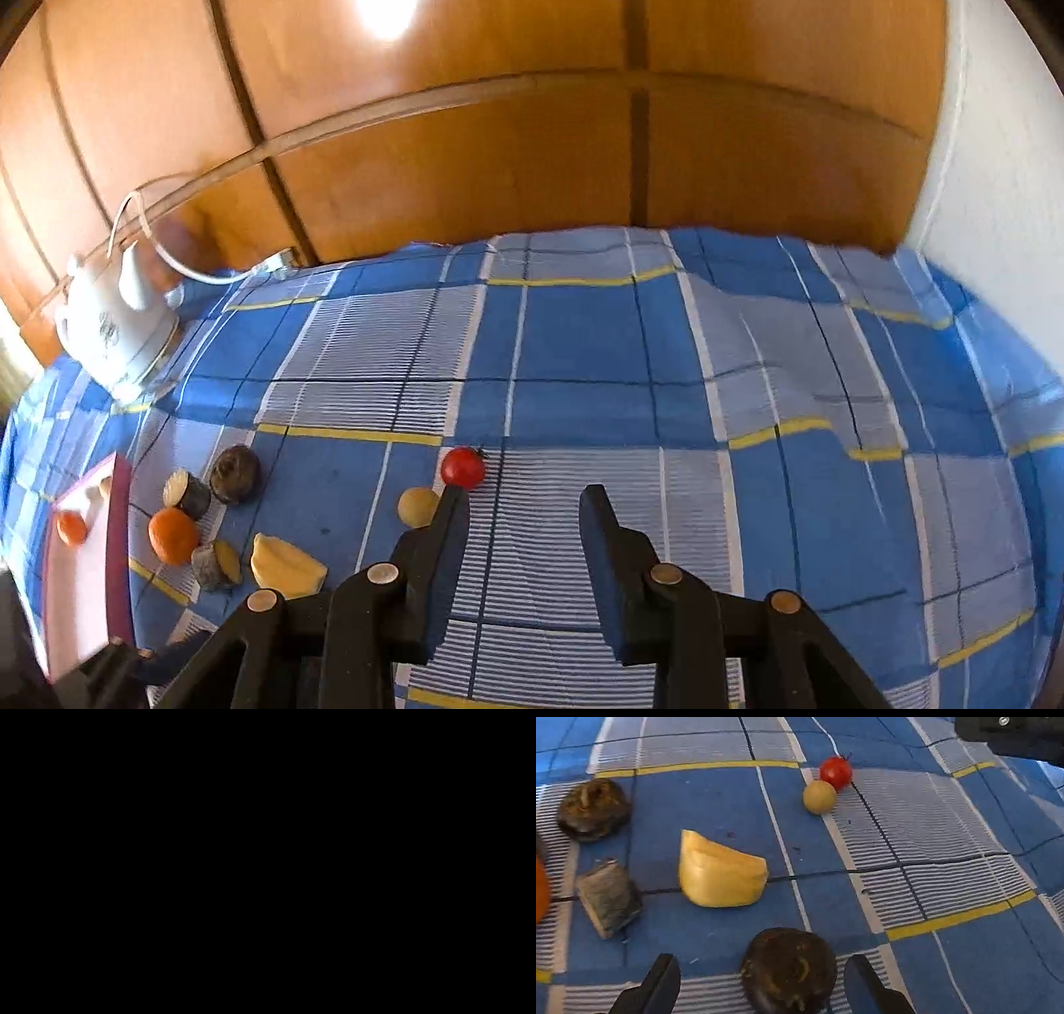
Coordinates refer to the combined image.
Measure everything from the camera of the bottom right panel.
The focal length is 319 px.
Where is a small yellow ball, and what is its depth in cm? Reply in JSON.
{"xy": [820, 796], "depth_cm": 21.0}
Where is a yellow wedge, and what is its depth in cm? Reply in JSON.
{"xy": [721, 877], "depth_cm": 15.3}
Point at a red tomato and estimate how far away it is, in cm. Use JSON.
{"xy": [835, 772], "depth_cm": 22.6}
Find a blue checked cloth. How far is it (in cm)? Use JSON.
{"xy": [945, 928], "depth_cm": 17.5}
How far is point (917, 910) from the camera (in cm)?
18.2
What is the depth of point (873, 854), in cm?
20.5
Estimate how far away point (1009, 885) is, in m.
0.205
